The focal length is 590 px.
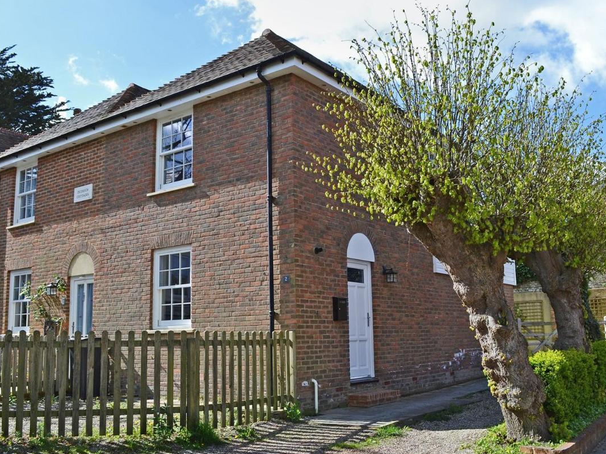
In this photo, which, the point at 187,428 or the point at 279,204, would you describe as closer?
the point at 187,428

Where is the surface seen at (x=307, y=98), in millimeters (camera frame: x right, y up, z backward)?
(75, 2286, -10429)

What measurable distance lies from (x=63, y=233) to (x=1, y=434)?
24.4 ft

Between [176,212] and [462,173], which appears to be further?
[176,212]

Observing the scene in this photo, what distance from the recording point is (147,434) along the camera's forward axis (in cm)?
720

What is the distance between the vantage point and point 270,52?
1079cm

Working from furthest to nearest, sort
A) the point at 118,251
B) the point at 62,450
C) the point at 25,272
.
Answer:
the point at 25,272 > the point at 118,251 > the point at 62,450

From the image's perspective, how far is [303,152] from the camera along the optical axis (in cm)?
1018

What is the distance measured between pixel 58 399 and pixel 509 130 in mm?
6451

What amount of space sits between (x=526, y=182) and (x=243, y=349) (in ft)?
16.7

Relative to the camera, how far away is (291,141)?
391 inches

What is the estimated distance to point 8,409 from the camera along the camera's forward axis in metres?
6.84

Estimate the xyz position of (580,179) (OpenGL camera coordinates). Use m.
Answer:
(4.54, 0.78, -9.69)

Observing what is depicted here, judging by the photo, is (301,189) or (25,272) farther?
(25,272)

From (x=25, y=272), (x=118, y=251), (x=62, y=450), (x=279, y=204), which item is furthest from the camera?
(x=25, y=272)

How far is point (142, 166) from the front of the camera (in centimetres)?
1224

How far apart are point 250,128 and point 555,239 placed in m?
5.38

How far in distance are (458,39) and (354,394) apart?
238 inches

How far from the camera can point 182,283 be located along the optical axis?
11224 mm

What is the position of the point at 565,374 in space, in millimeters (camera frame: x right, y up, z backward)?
(3423, -1924, -7768)

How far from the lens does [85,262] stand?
13.0 m

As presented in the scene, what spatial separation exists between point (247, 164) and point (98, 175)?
4.44 m

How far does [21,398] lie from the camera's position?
6.73 m
